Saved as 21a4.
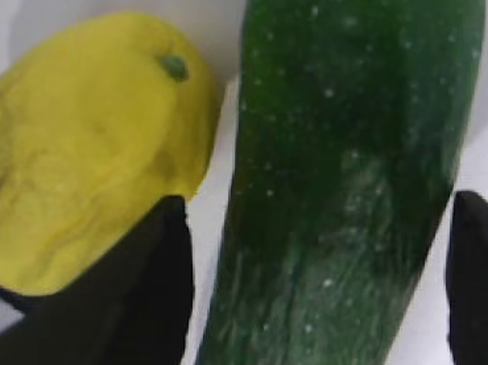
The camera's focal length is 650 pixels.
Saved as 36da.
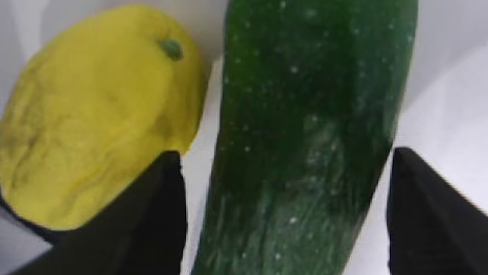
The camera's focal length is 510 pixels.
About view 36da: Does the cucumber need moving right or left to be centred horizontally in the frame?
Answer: Left
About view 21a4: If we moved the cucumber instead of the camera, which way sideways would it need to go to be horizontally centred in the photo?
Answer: Left
